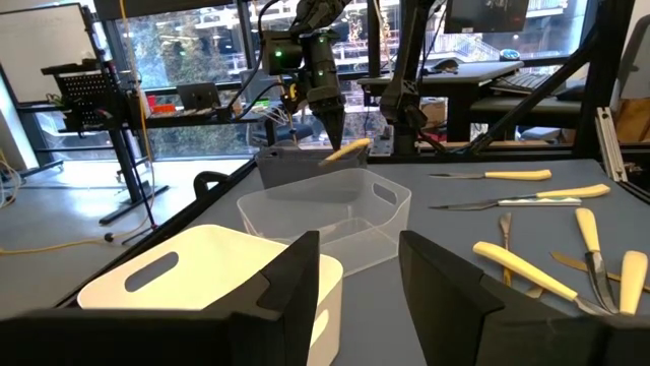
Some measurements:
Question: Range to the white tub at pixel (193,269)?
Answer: 362 mm

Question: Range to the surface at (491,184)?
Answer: 598 mm

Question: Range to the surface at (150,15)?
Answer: 3191 mm

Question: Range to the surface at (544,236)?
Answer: 433 mm

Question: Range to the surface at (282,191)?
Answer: 459 mm

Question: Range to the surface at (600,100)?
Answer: 633 mm

